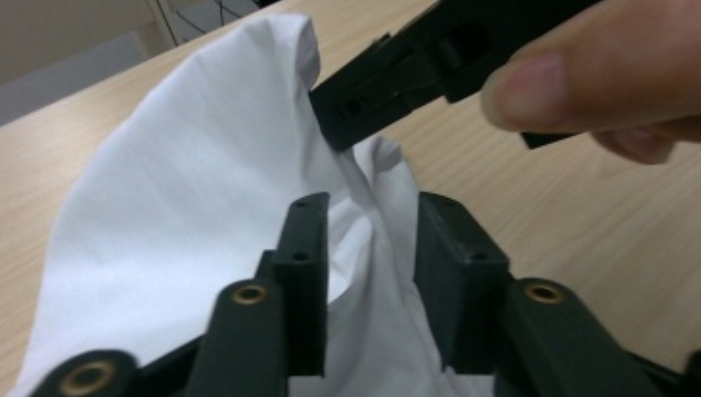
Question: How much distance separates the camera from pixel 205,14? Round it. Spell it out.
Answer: one hundred ninety-five centimetres

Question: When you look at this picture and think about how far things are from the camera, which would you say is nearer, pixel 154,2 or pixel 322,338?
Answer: pixel 322,338

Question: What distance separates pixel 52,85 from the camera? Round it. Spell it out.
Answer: one hundred eighty-six centimetres

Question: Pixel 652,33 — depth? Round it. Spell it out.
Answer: six centimetres

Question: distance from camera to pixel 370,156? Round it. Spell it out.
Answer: twenty-one centimetres

